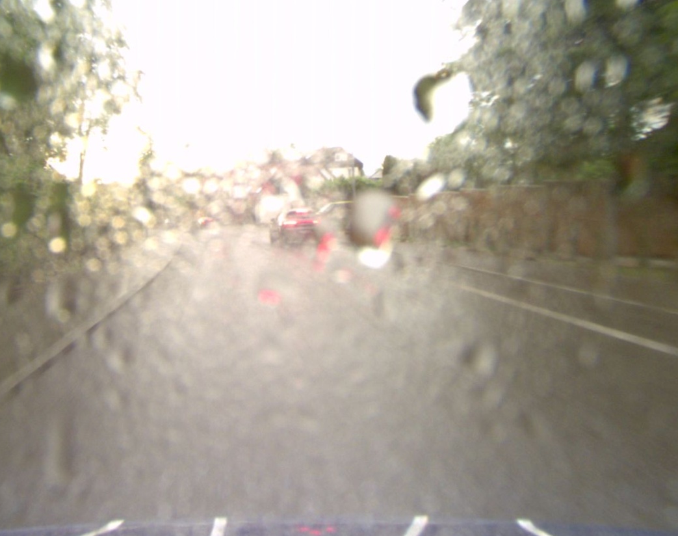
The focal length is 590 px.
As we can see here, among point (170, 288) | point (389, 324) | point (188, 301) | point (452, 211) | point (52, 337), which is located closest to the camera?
point (52, 337)

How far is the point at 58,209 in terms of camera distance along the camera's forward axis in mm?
14997

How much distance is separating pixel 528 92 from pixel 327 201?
3162 cm

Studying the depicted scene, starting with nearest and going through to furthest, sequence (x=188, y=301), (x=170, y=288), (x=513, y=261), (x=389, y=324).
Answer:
(x=389, y=324) < (x=188, y=301) < (x=170, y=288) < (x=513, y=261)

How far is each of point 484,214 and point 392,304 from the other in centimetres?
1017

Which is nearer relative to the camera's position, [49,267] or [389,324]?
[389,324]

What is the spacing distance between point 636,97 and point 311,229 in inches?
559

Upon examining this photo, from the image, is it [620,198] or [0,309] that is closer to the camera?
[0,309]

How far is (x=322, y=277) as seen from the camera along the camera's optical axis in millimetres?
14627

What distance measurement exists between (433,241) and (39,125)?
24.3 metres

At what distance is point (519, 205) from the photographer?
17710mm

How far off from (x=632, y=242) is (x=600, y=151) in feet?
6.69

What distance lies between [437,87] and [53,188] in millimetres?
27660

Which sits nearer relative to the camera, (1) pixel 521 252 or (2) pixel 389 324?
(2) pixel 389 324

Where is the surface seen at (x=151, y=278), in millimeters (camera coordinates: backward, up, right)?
(-13970, -268, -4675)

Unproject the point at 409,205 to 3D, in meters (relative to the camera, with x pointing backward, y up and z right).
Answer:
(-26.22, 2.73, 2.71)

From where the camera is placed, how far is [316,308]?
1013cm

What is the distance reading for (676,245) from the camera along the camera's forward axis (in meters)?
13.2

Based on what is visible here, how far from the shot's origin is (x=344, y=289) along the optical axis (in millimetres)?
12381

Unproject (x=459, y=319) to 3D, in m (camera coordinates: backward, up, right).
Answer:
(-9.13, -0.71, 1.60)

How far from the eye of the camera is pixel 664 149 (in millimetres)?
12843

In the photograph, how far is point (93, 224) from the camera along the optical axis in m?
18.6

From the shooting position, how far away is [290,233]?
25.0 metres
